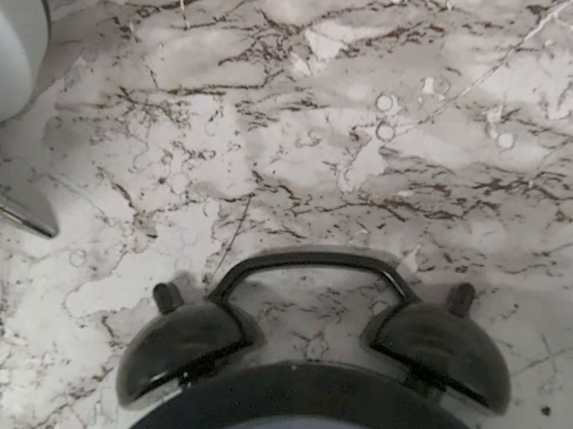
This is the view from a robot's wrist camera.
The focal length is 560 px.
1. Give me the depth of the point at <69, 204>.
Roughly 17 centimeters
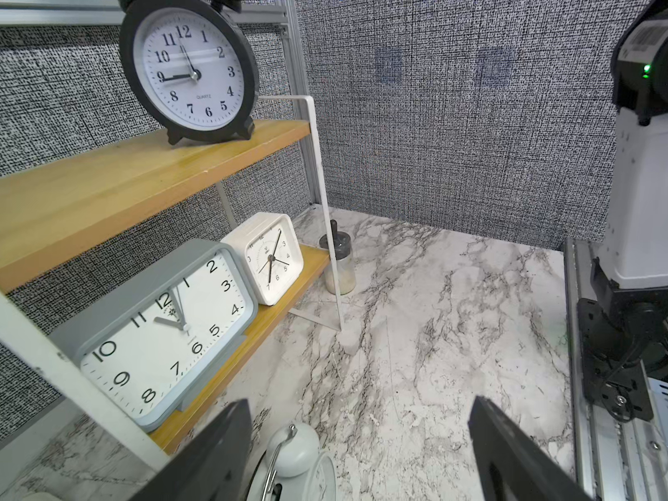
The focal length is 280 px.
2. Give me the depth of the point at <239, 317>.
Roughly 32 centimeters
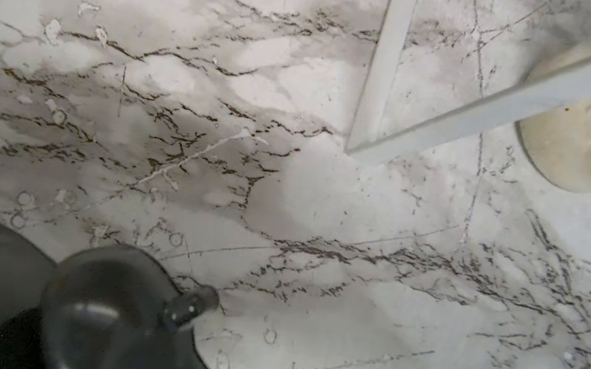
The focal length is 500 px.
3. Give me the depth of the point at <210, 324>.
Roughly 20 centimeters
